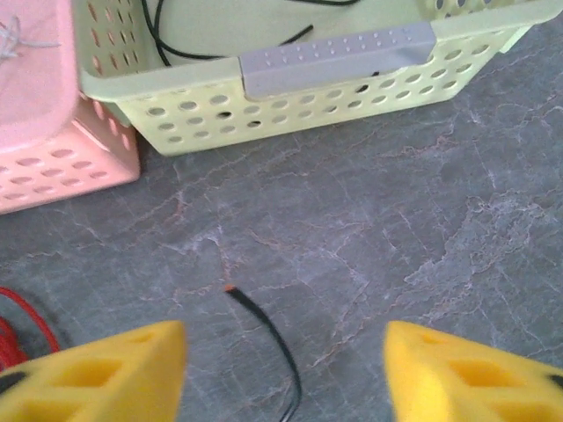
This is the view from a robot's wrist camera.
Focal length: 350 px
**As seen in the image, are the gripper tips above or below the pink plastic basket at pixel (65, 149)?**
Below

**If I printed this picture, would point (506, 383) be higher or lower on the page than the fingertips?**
Lower

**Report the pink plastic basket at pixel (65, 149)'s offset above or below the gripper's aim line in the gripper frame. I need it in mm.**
Up: 31 mm

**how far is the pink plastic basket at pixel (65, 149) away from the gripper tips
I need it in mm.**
About 125 mm

